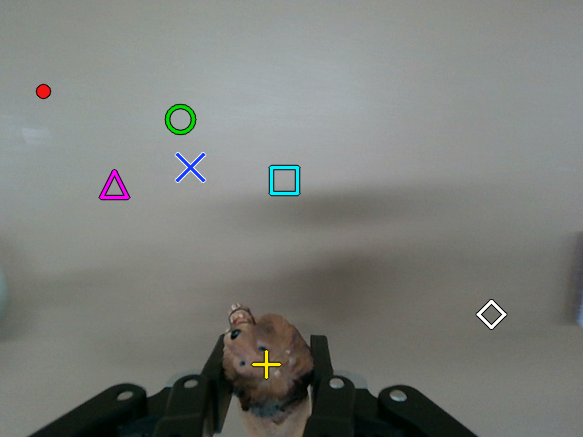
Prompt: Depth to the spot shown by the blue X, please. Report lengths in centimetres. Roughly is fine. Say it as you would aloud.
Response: thirty-one centimetres

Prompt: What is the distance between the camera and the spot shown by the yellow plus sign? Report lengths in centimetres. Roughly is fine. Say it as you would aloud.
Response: thirteen centimetres

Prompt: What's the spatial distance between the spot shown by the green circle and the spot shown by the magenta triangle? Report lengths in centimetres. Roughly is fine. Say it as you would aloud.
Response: eight centimetres

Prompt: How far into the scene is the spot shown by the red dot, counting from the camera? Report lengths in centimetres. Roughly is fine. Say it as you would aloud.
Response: thirty centimetres

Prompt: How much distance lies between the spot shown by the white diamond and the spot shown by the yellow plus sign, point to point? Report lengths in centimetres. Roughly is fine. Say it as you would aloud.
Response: twenty-eight centimetres

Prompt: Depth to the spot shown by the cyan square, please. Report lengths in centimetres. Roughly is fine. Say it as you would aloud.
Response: thirty-one centimetres

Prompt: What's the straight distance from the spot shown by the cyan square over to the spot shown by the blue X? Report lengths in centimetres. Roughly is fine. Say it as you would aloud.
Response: eight centimetres

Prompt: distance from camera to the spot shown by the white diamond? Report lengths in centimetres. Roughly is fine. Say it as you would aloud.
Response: thirty-two centimetres

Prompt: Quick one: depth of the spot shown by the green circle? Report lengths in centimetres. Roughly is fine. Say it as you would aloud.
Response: thirty centimetres

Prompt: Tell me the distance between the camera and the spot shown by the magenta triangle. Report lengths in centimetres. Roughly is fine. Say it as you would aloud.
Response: thirty-one centimetres

